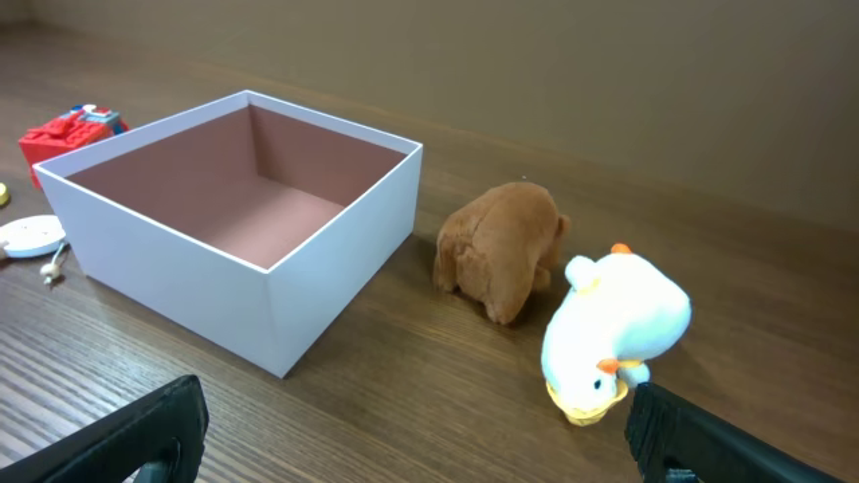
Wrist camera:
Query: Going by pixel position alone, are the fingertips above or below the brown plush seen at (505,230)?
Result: Below
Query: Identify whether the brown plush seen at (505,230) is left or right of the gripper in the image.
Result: right
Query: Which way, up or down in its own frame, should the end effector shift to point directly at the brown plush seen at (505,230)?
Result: Down
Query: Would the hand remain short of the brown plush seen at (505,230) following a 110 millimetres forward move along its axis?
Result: Yes
